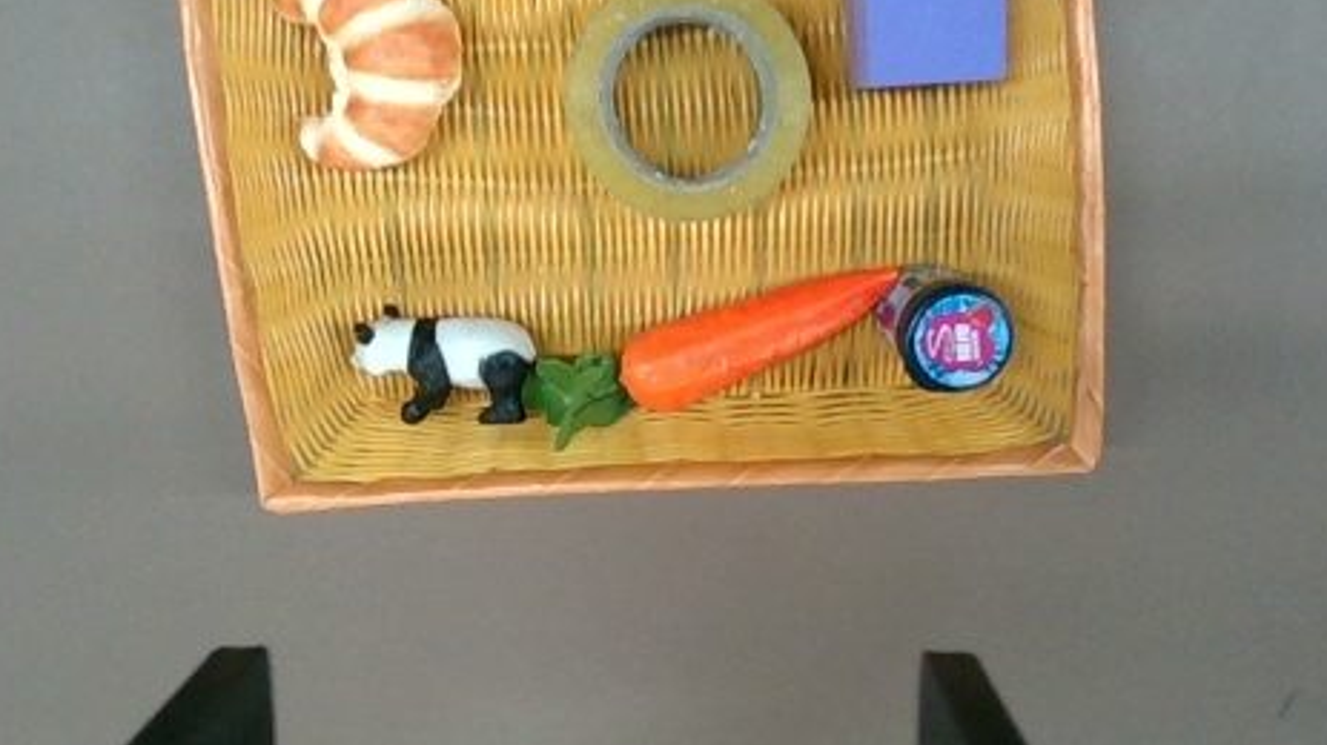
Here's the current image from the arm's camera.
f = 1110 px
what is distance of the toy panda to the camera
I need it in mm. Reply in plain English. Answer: That's 534 millimetres.
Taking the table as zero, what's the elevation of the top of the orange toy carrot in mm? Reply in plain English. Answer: It reaches 37 millimetres.
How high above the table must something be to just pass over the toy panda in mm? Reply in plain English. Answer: Its top is 36 millimetres up.
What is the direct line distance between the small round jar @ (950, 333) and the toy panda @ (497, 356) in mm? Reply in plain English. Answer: Close to 211 millimetres.
